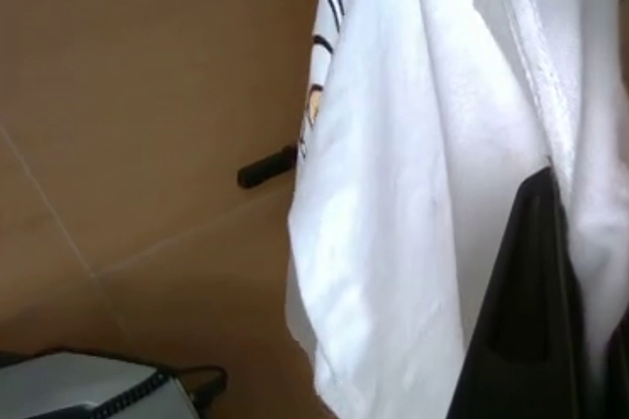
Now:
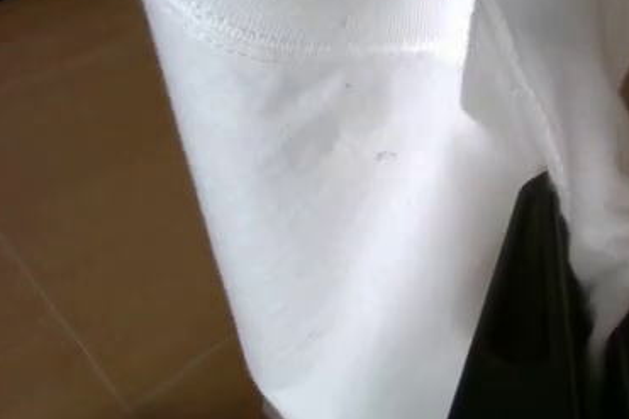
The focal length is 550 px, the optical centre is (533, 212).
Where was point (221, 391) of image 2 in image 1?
[186, 274]
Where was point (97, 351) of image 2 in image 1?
[68, 218]
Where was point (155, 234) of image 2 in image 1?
[137, 115]
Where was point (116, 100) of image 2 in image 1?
out of view
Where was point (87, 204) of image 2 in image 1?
[71, 73]
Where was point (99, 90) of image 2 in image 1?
out of view
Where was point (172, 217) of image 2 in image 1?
[156, 101]
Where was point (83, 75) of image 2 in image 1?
out of view
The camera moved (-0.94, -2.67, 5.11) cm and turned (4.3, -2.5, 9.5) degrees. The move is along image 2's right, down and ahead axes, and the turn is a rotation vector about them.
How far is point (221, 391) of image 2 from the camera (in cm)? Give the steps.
In image 1: (186, 274)
Lens distortion: small
Without the rotation = (186, 274) rotated by (-4.3, 2.5, -9.5) degrees = (232, 368)
Shift in y = 368 - 391 = -23 px
Pixels from centre = 368 - 212 = 156 px
Depth = (focal length × move down - pixels from centre × move ahead) / shift = (550 × (-2.67) - 156 × 5.11) / (-23) = (-1468.5 - 797.16) / (-23) = -2265.66 / (-23) = 98.5 cm
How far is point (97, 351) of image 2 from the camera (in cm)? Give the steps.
In image 1: (68, 218)
Lens distortion: too large to triangulate
Estimated depth ≈ 95.2 cm
